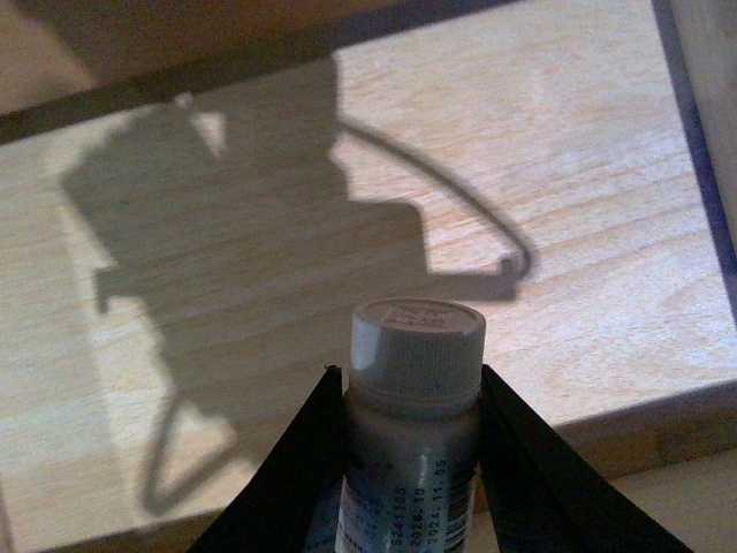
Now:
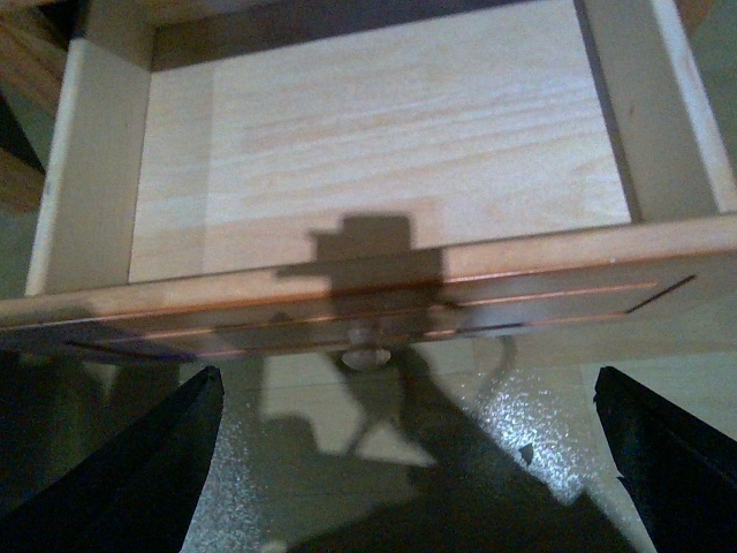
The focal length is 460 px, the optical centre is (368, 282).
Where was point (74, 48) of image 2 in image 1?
out of view
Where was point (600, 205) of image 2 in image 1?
[707, 354]
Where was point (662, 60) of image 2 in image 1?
out of view
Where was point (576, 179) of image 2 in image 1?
[671, 315]
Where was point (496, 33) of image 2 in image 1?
[528, 56]
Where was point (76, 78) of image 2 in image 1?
out of view
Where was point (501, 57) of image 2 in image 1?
[540, 102]
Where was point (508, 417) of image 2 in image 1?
hidden
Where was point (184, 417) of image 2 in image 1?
on the gripper
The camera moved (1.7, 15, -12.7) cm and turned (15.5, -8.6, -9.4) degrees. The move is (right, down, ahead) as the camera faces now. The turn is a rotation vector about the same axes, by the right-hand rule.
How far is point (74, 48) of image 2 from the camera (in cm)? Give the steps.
In image 1: out of view, so can't triangulate
Depth ≈ 29.1 cm
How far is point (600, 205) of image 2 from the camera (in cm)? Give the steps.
In image 1: (707, 354)
Lens distortion: small
Without the rotation = (707, 354) rotated by (-15.5, 8.6, 9.4) degrees = (844, 591)
Shift in y = 591 - 205 = 386 px
Pixels from centre = 591 - 282 = 309 px
Depth = (focal length · move down - pixels from centre · move ahead) / shift = (460 · 15 - 309 · (-12.7)) / 386 = (6900 - (-3924.3)) / 386 = 10824.3 / 386 = 28.0 cm
